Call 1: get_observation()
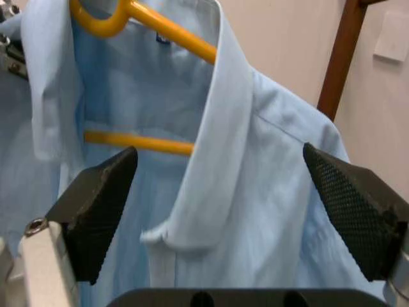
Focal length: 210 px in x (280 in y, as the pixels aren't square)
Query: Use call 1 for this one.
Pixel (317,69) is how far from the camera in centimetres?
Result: It's about 65.0cm away.
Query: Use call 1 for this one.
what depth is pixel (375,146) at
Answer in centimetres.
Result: Approximately 69.8cm.
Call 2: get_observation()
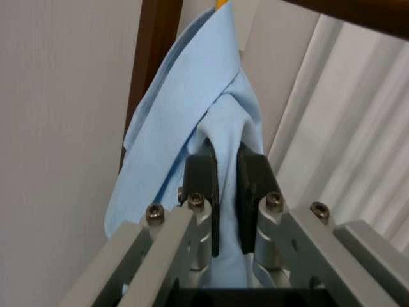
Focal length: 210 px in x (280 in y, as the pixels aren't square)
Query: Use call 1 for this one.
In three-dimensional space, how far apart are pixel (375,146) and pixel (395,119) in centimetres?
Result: ~8.5cm
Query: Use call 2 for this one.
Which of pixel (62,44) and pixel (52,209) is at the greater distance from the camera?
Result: Pixel (52,209) lies farther out.
